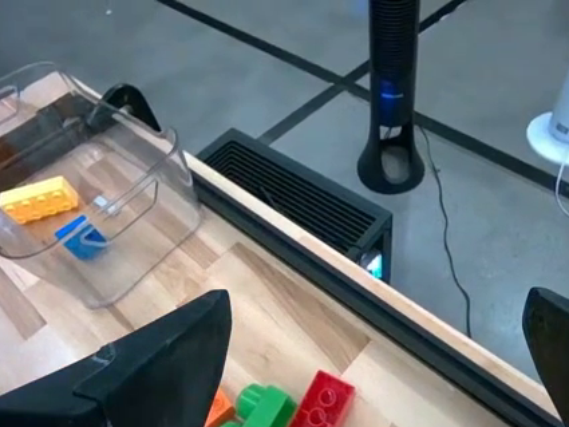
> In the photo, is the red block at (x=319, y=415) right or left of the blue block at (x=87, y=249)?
Right.
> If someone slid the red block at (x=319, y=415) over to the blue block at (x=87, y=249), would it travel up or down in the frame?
Up.
